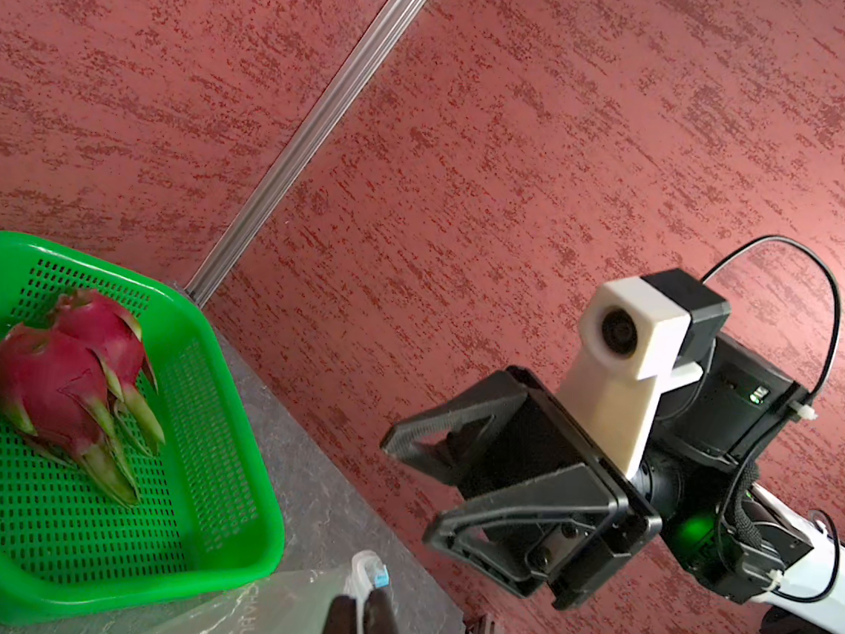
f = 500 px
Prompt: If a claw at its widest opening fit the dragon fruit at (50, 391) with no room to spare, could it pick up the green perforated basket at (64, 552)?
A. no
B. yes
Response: A.

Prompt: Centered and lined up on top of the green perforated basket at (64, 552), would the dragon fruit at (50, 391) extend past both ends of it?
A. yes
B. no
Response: B.

